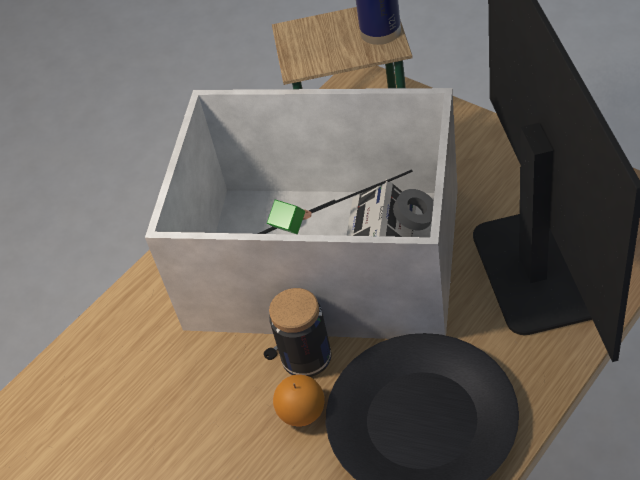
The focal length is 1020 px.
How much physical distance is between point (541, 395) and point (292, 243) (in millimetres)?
403

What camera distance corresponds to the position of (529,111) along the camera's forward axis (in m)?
1.397

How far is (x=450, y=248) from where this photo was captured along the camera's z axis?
1.544 meters

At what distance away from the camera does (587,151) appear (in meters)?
1.179

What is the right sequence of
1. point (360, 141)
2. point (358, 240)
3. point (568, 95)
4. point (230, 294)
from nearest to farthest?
1. point (568, 95)
2. point (358, 240)
3. point (230, 294)
4. point (360, 141)

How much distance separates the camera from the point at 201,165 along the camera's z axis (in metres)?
1.602

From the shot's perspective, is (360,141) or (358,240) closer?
(358,240)

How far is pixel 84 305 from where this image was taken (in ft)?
8.579

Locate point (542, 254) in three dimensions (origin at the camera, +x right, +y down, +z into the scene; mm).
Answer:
(321, 21, 1475)

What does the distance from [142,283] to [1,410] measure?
0.949 ft

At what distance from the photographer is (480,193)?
1664mm

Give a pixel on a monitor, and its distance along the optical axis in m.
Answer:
(557,188), 1.347 m

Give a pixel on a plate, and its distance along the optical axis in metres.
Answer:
(422, 411), 1.413 metres

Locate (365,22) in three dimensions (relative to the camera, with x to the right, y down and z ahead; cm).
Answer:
(6.9, -32.9, 154.9)

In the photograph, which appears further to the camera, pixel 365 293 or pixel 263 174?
pixel 263 174

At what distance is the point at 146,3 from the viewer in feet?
11.258

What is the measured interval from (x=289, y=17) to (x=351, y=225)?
6.039 ft

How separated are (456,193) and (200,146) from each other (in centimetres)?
41.6

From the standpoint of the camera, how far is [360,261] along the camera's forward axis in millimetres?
1373
